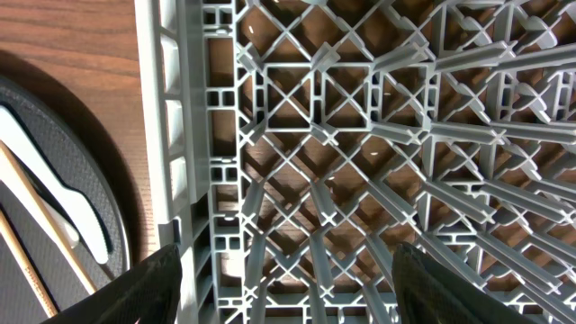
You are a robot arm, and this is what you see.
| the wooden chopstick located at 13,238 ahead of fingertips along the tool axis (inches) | 6.2 |
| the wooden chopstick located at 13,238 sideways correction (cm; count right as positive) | -27.2 |
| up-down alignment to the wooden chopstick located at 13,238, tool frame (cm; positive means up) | -11.8 |
